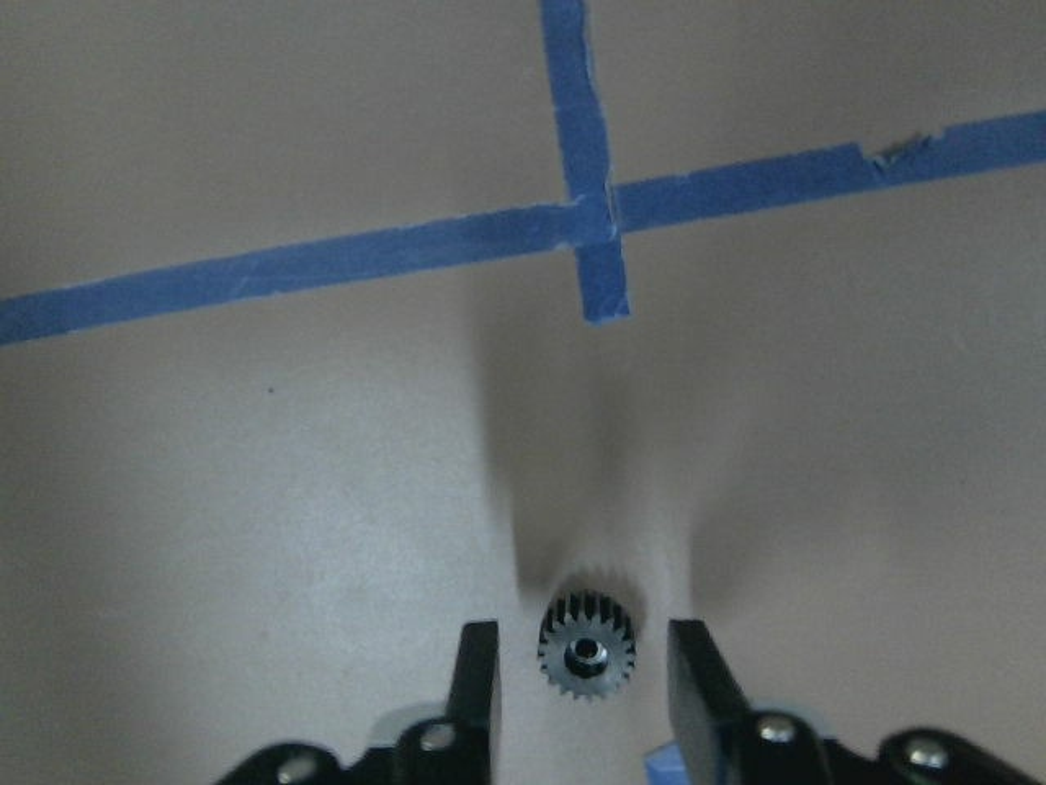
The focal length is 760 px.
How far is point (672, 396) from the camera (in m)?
0.165
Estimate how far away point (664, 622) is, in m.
0.175
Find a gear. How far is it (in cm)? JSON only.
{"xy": [585, 645], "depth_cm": 17.0}
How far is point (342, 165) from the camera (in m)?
0.161
